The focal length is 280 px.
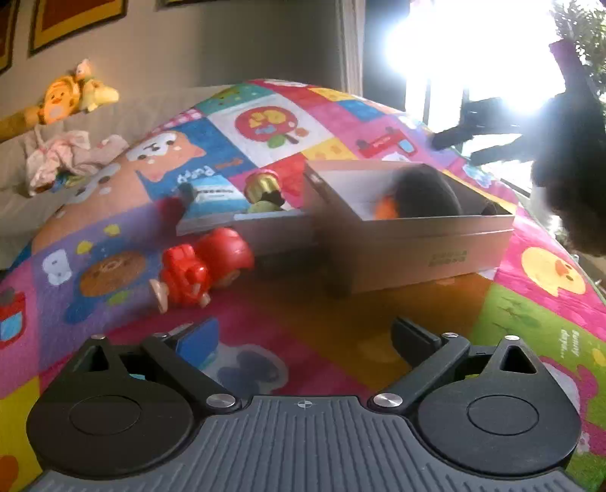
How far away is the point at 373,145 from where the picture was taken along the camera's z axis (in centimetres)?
56.6

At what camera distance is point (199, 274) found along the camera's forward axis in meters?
0.198

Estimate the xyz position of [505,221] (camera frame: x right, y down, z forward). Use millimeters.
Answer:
(215, -31, 246)

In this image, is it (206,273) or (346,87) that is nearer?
(206,273)

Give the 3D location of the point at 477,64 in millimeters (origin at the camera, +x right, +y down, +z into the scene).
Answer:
(1707, -1842, 1952)

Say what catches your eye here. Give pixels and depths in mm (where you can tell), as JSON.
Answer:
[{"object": "cardboard box", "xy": [416, 242], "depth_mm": 222}, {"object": "orange toy", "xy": [384, 206]}]

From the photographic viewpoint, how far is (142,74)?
1.038 m

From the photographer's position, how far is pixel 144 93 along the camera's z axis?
1088 mm

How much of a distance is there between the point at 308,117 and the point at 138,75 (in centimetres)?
112.8

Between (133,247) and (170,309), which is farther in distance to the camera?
(133,247)

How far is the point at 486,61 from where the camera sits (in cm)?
183.6

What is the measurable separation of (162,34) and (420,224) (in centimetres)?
152.1

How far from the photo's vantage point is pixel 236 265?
218mm

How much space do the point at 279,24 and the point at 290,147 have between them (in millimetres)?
1107

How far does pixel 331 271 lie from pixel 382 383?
123mm

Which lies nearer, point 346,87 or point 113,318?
point 113,318

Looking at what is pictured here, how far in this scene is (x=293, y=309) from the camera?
0.727 feet

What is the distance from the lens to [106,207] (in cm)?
31.2
